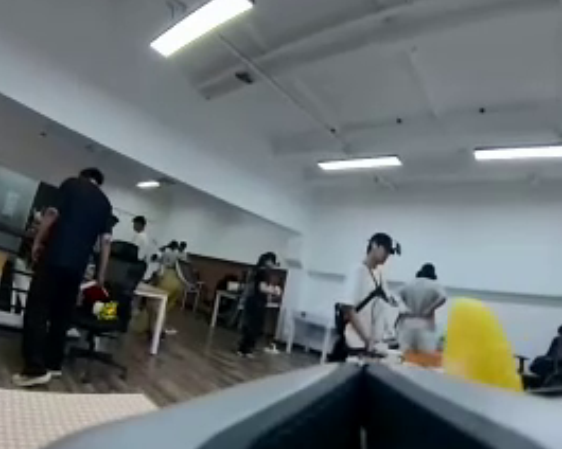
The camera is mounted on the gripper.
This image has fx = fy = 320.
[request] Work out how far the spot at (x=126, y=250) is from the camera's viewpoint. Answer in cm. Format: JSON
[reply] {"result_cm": 291.8}
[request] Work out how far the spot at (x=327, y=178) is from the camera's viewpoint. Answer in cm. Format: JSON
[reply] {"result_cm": 541.8}
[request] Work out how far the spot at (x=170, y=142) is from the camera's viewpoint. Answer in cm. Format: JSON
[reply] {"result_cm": 403.1}
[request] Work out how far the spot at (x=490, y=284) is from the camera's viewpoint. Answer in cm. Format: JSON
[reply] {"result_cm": 357.9}
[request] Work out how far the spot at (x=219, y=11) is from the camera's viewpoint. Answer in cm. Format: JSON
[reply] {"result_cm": 199.6}
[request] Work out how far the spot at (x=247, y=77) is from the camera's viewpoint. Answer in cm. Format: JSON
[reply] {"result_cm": 274.4}
